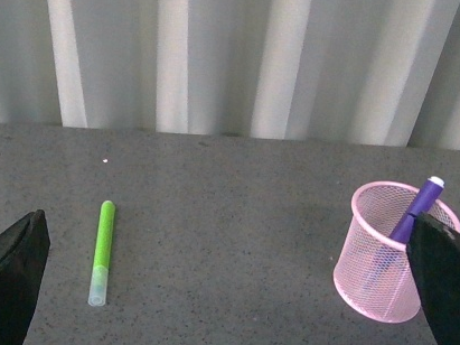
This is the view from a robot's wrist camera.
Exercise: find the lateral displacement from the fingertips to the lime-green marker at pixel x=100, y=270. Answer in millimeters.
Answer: Probably 89 mm left.
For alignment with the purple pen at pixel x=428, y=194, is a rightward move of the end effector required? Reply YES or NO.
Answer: YES.
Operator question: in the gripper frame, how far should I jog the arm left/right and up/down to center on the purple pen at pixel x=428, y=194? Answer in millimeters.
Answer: It's 210 mm right and 173 mm down.
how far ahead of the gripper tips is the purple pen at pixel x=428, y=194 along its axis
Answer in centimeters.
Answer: About 23.9 cm, forward only.
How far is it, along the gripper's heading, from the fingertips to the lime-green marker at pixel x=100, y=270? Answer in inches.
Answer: 9.1 in forward.
